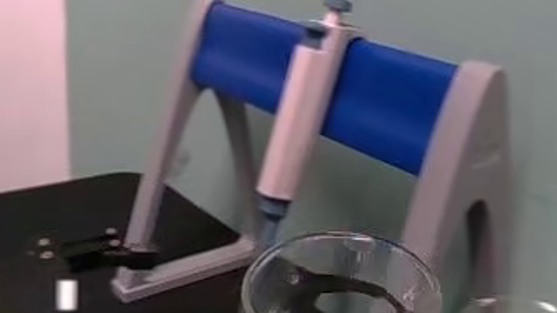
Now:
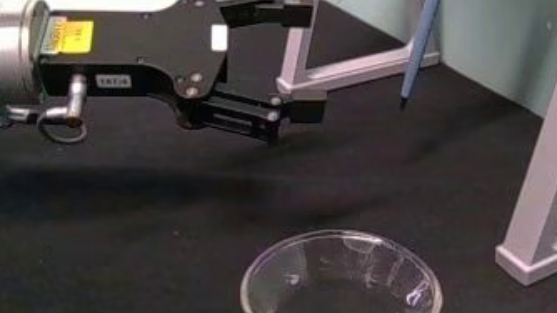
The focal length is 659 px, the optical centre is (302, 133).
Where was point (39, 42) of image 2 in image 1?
out of view
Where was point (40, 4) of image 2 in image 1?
out of view
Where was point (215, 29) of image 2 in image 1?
[63, 284]
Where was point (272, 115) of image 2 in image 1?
out of view
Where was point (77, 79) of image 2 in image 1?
out of view
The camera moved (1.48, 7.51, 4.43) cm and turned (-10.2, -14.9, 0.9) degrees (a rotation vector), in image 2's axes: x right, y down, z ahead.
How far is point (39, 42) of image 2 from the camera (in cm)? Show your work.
Same point in image 1: out of view, so can't triangulate
Depth ≈ 34.1 cm
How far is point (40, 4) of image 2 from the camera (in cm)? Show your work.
Same point in image 1: out of view, so can't triangulate
Depth ≈ 34.9 cm
